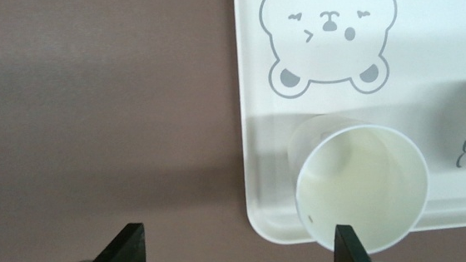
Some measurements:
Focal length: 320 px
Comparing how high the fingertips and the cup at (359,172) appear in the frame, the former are lower.
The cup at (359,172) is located 0.135 m from the end effector's fingertips.
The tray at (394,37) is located 0.187 m from the end effector's fingertips.
